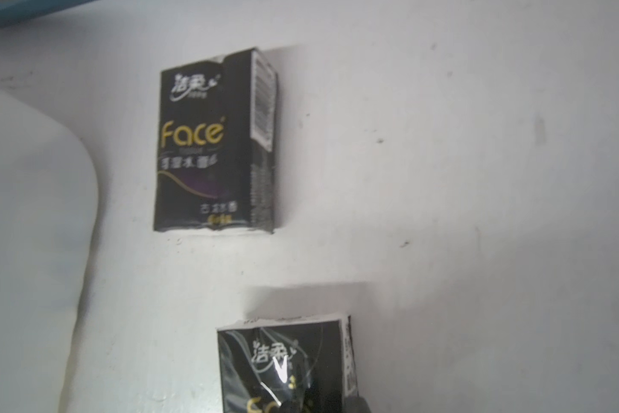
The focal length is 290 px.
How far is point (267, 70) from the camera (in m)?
0.111
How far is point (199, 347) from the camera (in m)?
0.124
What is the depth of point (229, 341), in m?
0.095
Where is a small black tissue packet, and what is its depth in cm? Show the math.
Pixel: (219, 96)
Edge pixels: (213, 230), (218, 58)
Size in pixels = √((218 - 213)² + (230 - 58)²) = 172 px
Real size ≈ 6.1 cm
Distance = focal length × real size / size in pixels = 290 × 6.1 / 172 = 10.3 cm
